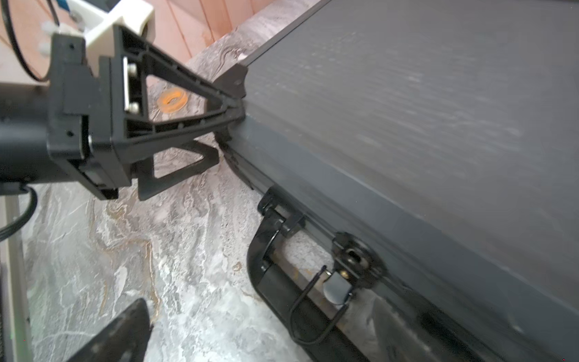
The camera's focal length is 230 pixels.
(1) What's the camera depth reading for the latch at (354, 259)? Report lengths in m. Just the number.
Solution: 0.141
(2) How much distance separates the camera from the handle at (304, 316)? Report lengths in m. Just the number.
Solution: 0.160
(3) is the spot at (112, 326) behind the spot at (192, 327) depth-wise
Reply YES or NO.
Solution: NO.
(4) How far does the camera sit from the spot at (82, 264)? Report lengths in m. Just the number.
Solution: 0.224
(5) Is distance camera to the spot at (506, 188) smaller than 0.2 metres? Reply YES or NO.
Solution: YES.
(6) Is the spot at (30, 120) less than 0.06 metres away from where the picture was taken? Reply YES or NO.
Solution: NO.
